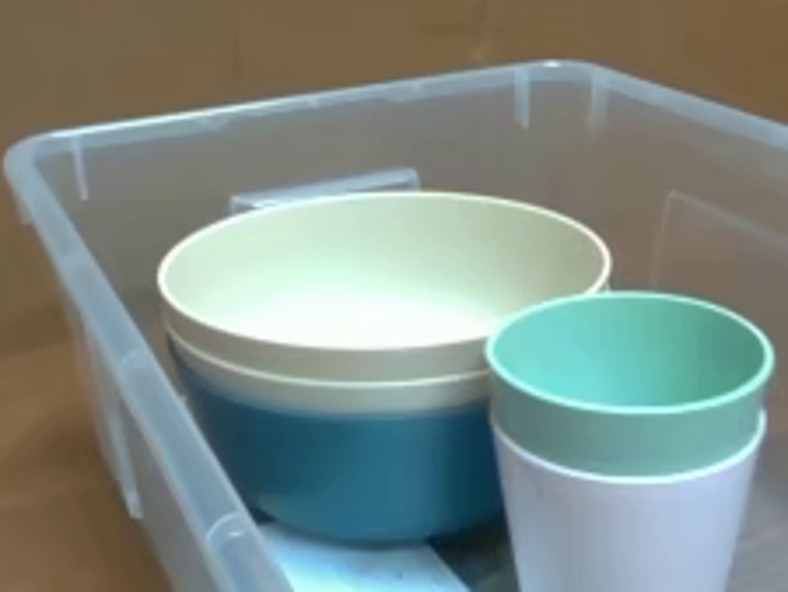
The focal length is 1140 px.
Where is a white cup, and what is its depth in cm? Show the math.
Position in the image: (621, 537)
Edge pixels: (512, 555), (736, 540)
Size in the image = sqrt((736 - 512)**2 + (555 - 540)**2) = 225 px
Actual size ~ 6.2 cm
Depth = focal length * actual size / size in the image = 1140 * 6.2 / 225 = 31.4 cm
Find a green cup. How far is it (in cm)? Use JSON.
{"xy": [632, 369], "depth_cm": 34.1}
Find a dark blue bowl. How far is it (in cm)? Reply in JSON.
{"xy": [358, 478], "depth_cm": 38.4}
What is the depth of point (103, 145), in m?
0.47
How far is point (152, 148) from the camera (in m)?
0.48
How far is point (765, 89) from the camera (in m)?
0.75
